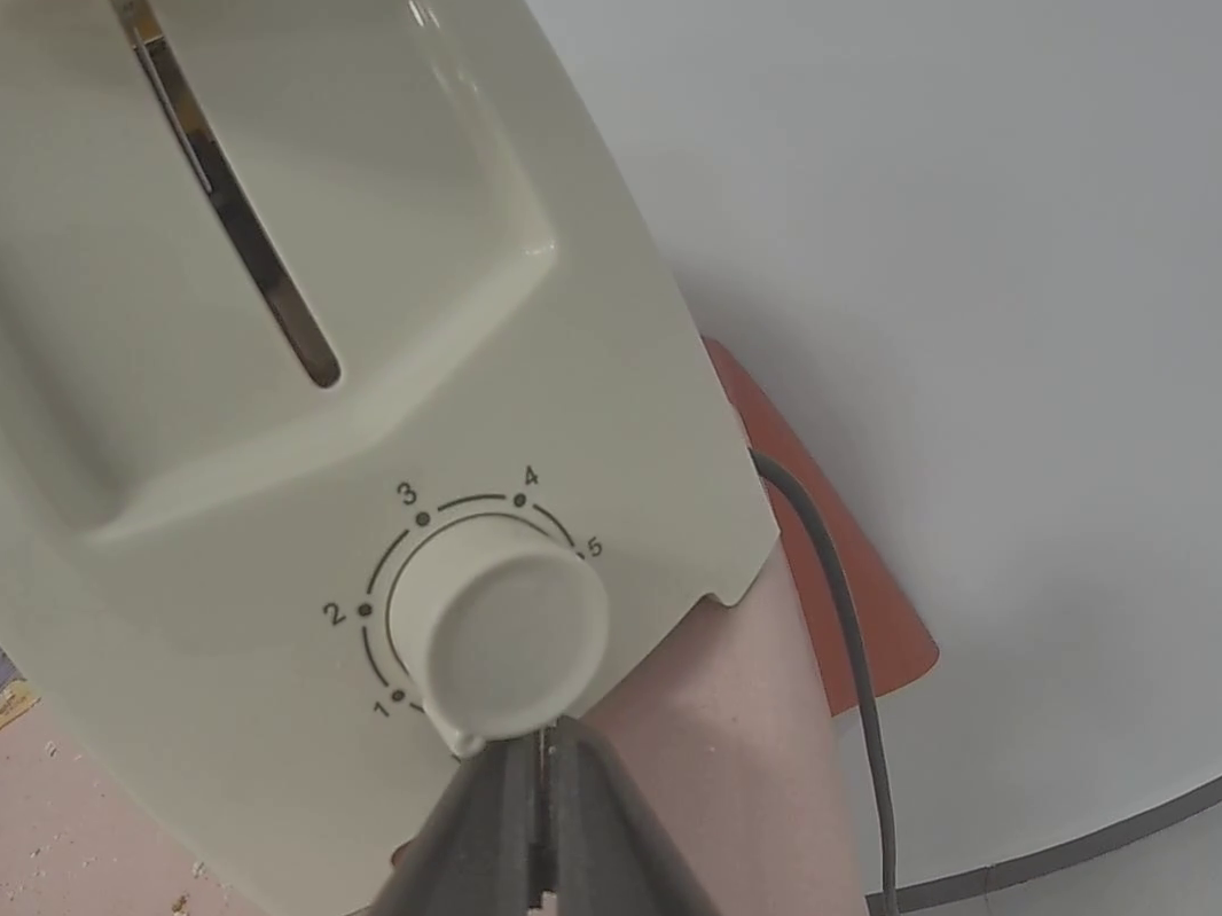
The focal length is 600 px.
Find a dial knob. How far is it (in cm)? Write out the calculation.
Pixel: (499, 635)
Opposite edges: (408, 684), (588, 562)
Apparent size = sqrt((588 - 408)^2 + (684 - 562)^2) = 217 px
Physical size ≈ 2.9 cm
Depth = focal length * physical size / apparent size = 600 * 2.9 / 217 = 8.0 cm
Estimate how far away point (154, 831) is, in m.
0.12
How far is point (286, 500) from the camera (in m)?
0.08
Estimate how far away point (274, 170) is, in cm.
7.7
